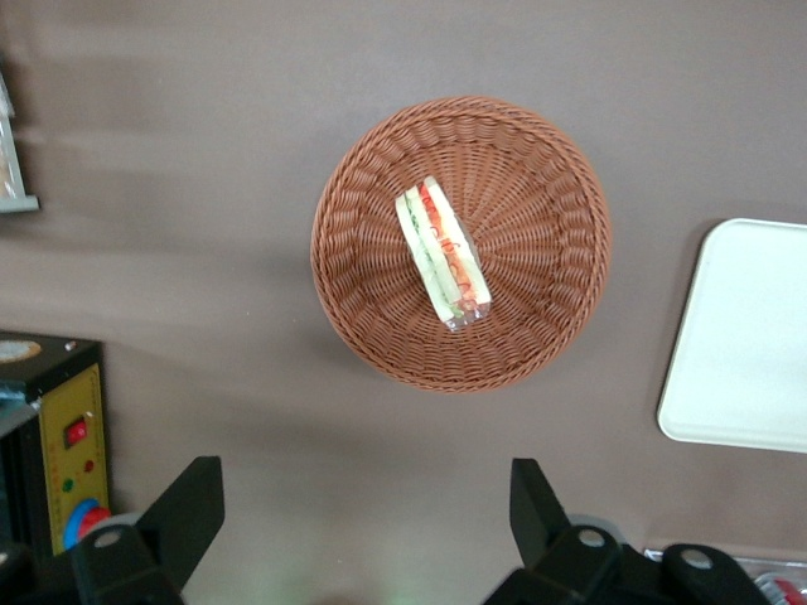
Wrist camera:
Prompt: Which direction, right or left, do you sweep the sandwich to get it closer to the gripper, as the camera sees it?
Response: left

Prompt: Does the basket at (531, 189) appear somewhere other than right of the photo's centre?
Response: no

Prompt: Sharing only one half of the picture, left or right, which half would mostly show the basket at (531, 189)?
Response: right

